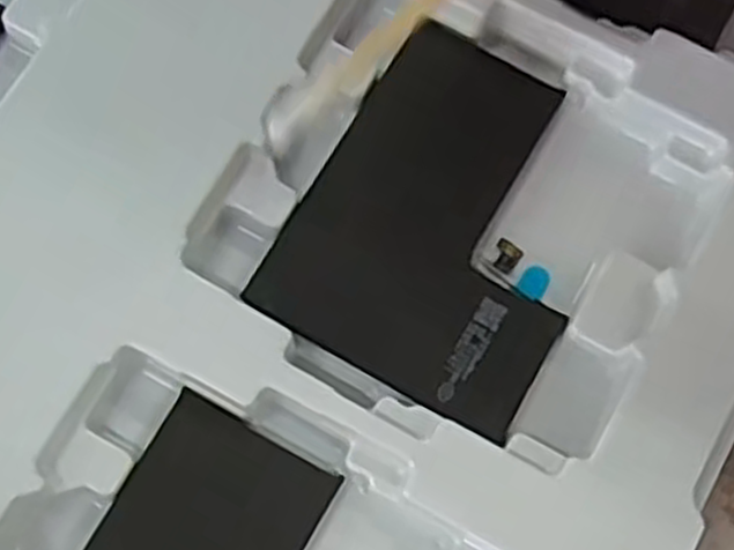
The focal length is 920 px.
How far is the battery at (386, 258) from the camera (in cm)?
19.6
